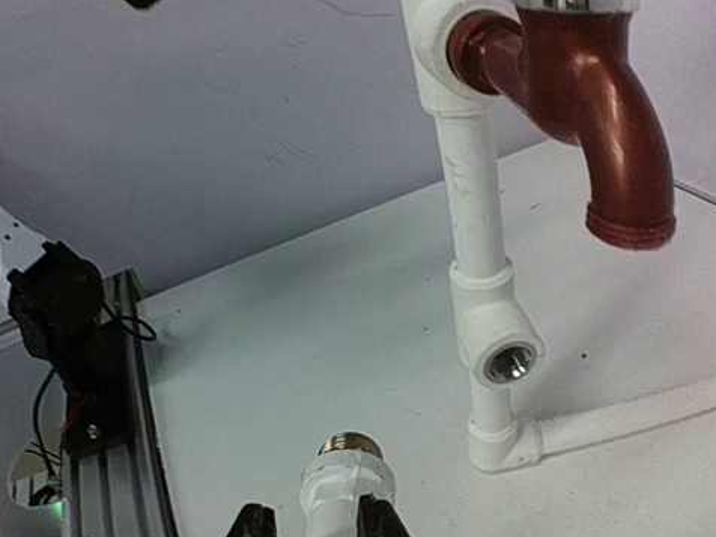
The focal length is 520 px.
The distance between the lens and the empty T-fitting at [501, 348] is 0.242 m.
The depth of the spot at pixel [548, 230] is 0.595 m.
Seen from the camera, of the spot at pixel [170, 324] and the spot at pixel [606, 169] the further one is the spot at pixel [170, 324].
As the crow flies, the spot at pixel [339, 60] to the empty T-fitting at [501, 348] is 0.502 m.
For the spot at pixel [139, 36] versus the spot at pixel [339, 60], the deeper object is the spot at pixel [339, 60].
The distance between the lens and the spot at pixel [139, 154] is 0.585 m.
